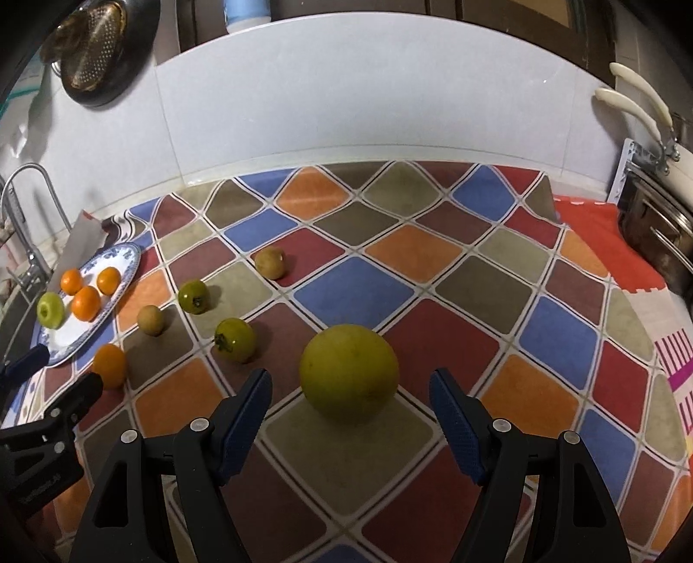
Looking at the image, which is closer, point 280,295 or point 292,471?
point 292,471

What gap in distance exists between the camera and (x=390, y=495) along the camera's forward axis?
10.5 cm

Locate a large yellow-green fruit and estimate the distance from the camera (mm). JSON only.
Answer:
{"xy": [348, 355], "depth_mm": 113}

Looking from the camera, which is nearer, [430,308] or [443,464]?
[443,464]

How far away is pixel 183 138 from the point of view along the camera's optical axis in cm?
26.6

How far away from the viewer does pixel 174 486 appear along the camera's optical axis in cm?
10.1

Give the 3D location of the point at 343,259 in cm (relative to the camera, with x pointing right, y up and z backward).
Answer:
(-0.6, 3.4, -23.1)

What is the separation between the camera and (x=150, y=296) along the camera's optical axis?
215 mm

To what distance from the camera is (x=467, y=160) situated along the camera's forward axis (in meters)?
0.290

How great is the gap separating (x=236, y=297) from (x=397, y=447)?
6.45 inches

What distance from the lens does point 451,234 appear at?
0.822 ft

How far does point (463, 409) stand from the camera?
0.261 feet

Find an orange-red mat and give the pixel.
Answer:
[593,234]

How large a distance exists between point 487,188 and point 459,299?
0.188m

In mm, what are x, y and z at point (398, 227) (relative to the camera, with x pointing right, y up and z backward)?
(49, 73, -264)

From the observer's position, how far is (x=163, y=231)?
0.310m

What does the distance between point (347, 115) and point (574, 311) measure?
0.319m

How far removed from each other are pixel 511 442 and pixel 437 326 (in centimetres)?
11.8

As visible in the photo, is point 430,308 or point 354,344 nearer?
point 354,344
